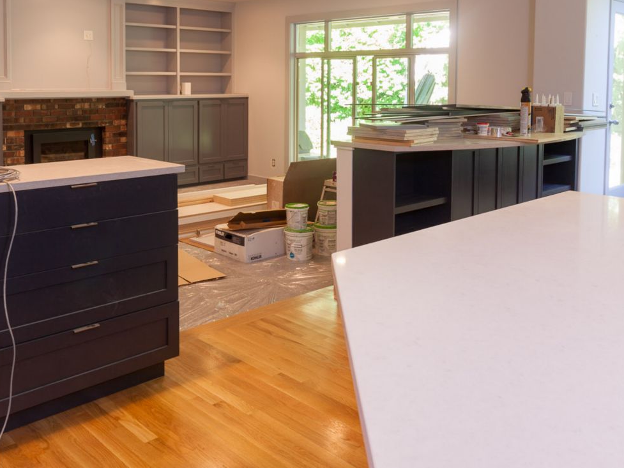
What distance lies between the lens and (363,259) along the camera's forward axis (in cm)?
144

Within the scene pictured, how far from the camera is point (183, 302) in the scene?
13.3ft

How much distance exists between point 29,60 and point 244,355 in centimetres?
558

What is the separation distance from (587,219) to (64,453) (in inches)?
72.2

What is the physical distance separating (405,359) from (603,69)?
599cm

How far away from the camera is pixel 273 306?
4027 millimetres

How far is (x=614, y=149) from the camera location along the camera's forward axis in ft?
21.7

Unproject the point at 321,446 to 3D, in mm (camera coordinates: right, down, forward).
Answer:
(28, 732, 2511)

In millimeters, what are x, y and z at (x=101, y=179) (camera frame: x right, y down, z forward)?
(-791, -205, 2575)

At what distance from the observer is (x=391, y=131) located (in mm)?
3867

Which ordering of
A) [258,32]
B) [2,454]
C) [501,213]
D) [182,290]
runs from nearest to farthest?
[501,213] < [2,454] < [182,290] < [258,32]

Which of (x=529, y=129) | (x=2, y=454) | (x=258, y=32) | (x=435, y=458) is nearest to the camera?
(x=435, y=458)

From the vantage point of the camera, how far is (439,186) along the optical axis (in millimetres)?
4253

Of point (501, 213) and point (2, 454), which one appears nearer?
point (501, 213)

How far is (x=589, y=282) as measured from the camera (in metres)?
1.25

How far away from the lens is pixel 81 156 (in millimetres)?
7964

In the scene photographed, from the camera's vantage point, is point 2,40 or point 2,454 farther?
point 2,40

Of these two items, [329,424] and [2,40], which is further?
[2,40]

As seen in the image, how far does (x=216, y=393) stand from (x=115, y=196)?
2.96 ft

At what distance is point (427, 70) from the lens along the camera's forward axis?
7.36m

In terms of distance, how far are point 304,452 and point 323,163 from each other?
364 centimetres

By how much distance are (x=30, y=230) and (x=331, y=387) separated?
54.1 inches

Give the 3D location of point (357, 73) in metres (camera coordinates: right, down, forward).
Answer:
(0.52, -1.86, 7.98)
